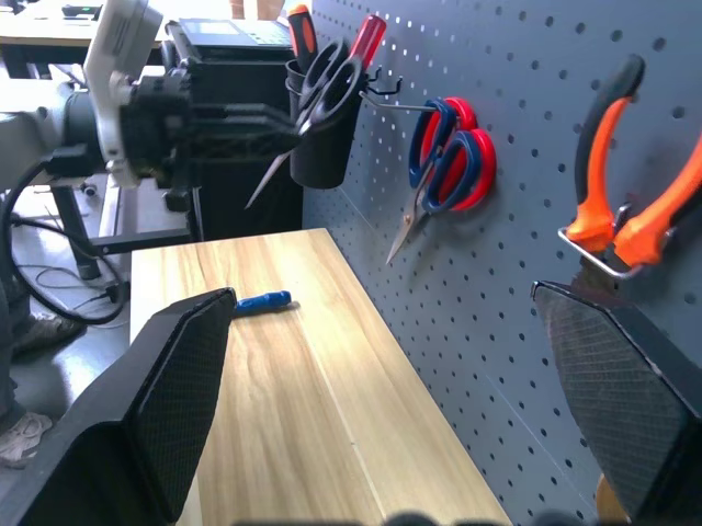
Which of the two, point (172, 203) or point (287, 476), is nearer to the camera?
point (172, 203)

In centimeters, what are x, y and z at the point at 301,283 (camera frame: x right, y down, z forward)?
(-6.2, 2.6, 58.3)

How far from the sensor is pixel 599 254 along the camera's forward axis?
217mm

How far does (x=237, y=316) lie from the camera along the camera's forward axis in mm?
519

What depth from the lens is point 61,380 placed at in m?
1.157

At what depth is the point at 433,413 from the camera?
1.403 feet

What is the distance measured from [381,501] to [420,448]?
0.062 meters

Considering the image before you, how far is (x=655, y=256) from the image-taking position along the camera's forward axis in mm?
194

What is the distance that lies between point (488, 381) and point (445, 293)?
84mm

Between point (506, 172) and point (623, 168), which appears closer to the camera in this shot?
point (623, 168)

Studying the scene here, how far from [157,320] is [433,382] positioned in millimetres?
391

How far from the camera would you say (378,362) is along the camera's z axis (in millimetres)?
477

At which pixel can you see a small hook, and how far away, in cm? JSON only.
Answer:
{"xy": [385, 93], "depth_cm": 42.1}

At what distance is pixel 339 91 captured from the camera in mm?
290

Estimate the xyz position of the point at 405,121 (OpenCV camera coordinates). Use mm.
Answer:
(54, -135, 405)

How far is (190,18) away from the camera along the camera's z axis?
38.00 inches

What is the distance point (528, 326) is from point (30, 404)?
4.142 ft

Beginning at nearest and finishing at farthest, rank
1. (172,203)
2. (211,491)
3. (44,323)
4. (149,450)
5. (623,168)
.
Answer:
(149,450), (623,168), (172,203), (211,491), (44,323)
